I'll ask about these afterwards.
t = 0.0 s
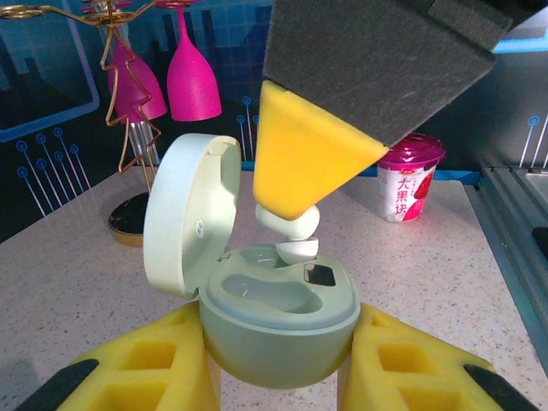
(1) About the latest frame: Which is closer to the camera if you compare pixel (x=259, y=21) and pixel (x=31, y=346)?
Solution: pixel (x=31, y=346)
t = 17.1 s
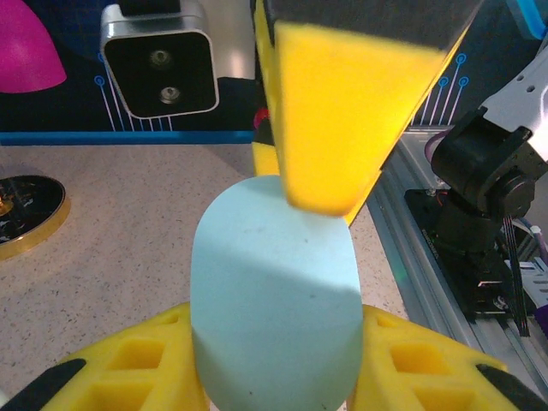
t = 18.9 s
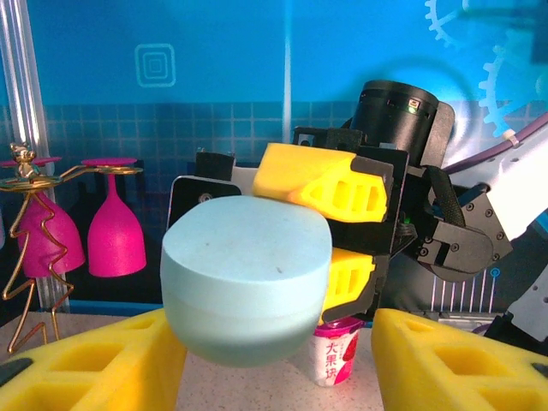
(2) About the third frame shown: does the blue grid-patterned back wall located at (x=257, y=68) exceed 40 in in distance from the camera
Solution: No.
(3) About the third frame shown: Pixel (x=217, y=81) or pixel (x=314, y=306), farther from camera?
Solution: pixel (x=217, y=81)
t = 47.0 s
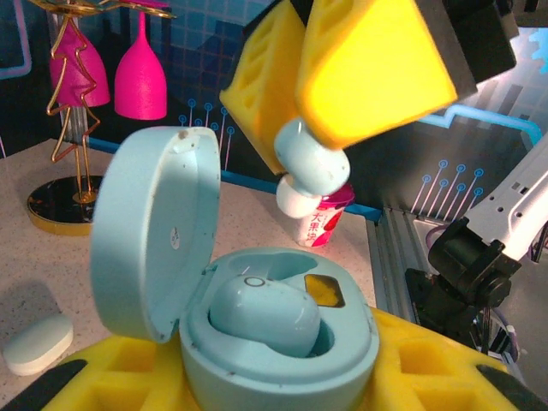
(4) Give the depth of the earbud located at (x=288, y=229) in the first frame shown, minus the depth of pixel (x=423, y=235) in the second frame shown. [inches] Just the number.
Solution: -11.9
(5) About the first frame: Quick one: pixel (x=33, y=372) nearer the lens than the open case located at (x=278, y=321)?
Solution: No.
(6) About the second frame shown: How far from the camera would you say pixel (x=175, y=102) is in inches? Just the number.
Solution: 6.0
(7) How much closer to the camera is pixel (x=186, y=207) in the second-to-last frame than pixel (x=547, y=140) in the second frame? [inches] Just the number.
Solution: 3.3
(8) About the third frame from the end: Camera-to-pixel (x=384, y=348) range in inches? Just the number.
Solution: 2.6
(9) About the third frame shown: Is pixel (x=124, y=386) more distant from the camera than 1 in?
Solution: Yes.
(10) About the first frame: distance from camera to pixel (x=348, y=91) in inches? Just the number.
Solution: 3.0
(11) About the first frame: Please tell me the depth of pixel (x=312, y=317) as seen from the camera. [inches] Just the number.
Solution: 2.7
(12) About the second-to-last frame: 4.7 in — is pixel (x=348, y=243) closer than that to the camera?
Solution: No.
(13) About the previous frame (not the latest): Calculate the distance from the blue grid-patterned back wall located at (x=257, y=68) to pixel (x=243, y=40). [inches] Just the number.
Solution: 2.1
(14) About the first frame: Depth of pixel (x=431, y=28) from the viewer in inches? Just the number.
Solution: 2.6
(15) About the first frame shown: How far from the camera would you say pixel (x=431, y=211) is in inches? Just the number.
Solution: 19.6
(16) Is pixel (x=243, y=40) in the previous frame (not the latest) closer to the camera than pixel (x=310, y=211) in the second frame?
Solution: No.
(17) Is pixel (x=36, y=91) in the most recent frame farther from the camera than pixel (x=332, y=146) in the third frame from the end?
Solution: Yes.
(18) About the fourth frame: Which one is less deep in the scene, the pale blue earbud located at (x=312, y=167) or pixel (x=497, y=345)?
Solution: pale blue earbud located at (x=312, y=167)
